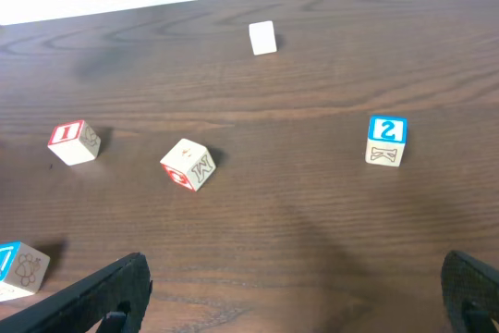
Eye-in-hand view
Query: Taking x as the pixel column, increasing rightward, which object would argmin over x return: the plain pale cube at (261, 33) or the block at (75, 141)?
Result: the block
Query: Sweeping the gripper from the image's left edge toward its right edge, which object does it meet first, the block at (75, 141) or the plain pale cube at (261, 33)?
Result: the block
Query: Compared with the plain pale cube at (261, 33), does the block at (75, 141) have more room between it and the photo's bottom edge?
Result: no
